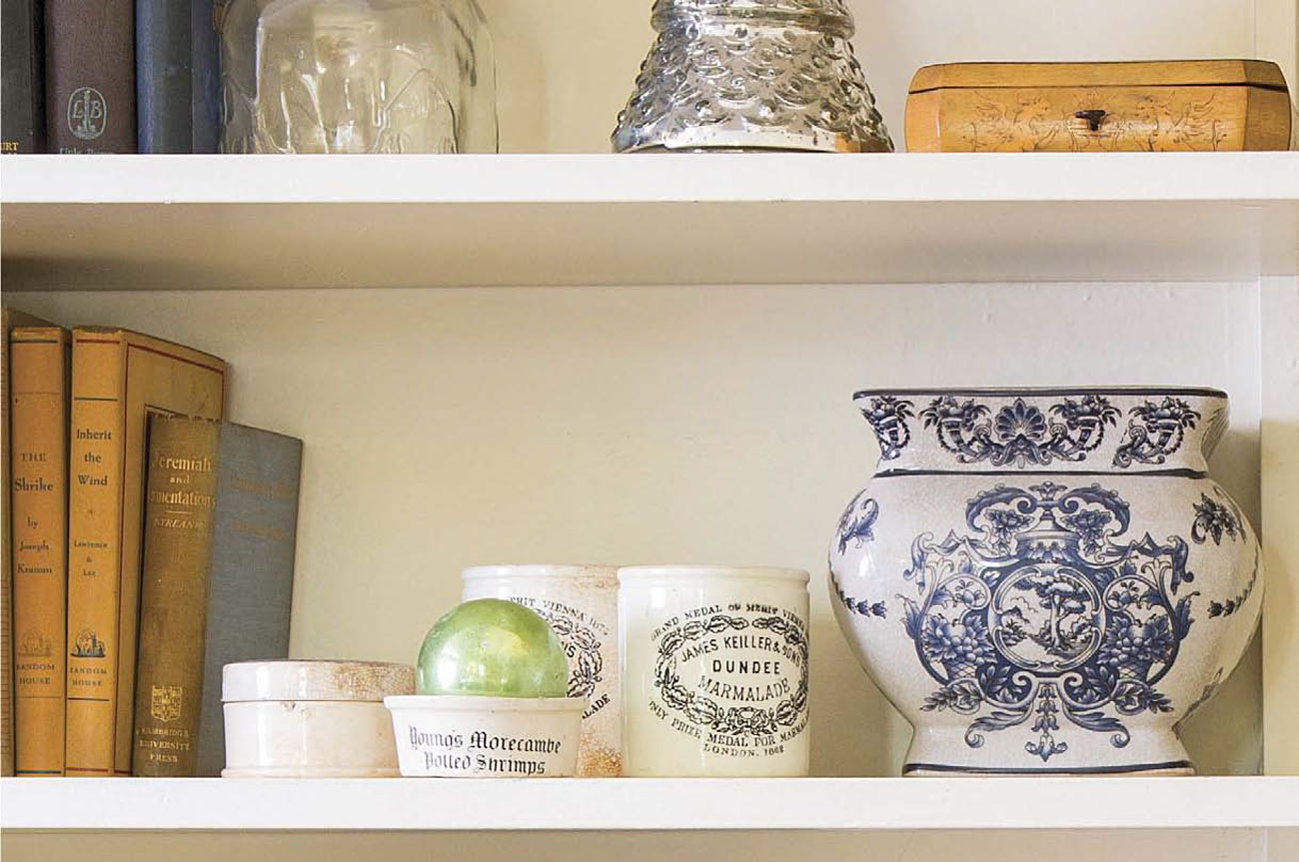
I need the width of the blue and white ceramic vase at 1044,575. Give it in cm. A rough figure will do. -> 20 cm.
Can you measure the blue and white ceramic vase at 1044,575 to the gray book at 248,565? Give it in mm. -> 390 mm.
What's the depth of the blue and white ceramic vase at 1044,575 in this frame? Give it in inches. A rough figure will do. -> 46 in.
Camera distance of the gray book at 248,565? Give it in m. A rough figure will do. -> 1.27 m.
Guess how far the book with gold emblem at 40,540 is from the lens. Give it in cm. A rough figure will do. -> 119 cm.
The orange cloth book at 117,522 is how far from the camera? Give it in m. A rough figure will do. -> 1.20 m.
